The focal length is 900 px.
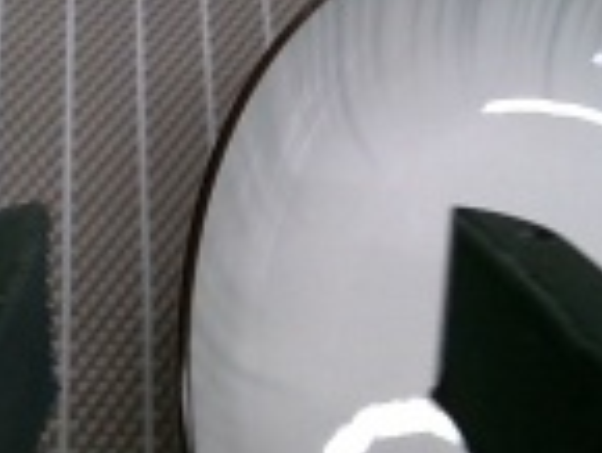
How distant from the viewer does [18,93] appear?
14.6 centimetres

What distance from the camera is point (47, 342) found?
95 mm

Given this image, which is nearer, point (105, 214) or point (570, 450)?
point (570, 450)

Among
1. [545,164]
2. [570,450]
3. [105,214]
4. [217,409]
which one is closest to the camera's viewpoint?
[570,450]

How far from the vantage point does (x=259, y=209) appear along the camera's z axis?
132 mm

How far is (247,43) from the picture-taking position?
17.0 cm

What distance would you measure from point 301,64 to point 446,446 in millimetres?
64

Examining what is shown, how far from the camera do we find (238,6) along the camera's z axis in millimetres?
174

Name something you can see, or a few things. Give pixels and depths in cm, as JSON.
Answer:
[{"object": "plate", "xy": [575, 143], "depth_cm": 18.5}]

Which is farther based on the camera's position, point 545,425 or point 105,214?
point 105,214

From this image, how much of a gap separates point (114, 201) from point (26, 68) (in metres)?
0.028

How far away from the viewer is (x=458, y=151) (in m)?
0.169

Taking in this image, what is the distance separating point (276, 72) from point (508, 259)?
0.168 ft

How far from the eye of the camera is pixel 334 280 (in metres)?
0.145

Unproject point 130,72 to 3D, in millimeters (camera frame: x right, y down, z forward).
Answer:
(-30, -27, 157)

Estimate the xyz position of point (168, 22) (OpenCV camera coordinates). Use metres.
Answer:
(-0.025, -0.038, 0.165)

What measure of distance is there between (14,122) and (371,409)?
2.88 inches

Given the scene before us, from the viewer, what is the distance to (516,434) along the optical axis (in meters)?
0.089
